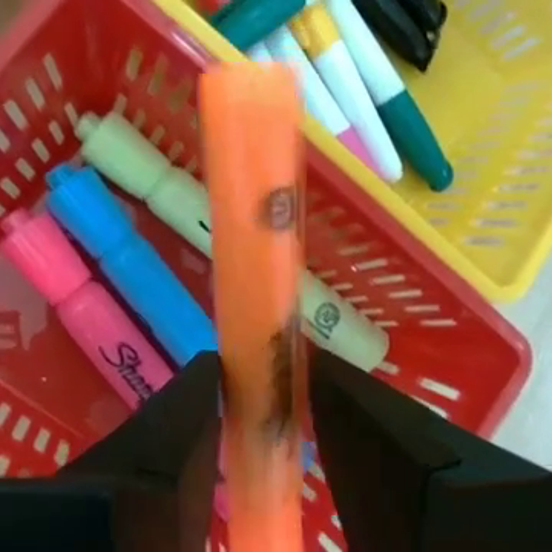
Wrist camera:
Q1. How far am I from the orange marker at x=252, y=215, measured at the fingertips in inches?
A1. 1.7 inches

